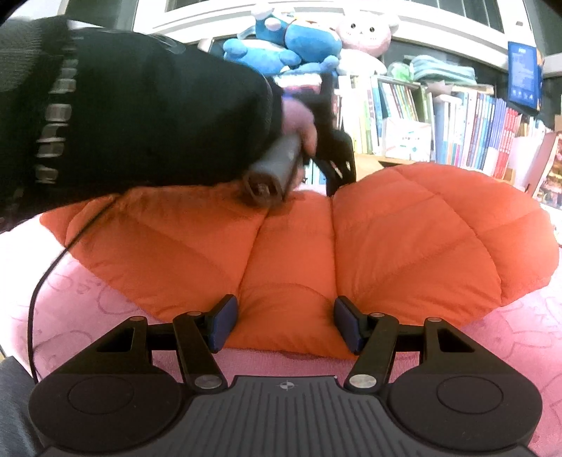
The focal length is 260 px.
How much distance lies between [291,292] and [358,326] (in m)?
0.05

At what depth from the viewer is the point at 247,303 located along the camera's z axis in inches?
5.64

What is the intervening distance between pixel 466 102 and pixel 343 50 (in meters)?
0.35

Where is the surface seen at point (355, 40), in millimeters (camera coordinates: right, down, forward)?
(185, -542, 534)

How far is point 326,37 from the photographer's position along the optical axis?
491 millimetres

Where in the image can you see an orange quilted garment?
[415, 246]

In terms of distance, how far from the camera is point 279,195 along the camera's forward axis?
0.611 ft

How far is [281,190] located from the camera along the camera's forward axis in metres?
0.18

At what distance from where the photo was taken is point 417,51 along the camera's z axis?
58.2 centimetres

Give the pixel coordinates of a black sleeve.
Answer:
(133,119)

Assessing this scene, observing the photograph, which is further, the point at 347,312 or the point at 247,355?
the point at 247,355

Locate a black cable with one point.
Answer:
(43, 281)

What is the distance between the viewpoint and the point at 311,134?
23.1 centimetres

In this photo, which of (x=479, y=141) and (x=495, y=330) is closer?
(x=495, y=330)

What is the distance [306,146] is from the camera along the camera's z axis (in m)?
0.24

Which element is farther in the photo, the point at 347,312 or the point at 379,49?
the point at 379,49

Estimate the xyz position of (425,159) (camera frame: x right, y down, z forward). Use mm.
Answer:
(327, -196, 537)

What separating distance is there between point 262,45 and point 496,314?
70.4cm

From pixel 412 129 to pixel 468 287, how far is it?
529 millimetres

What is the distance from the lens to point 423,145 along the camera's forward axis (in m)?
0.53
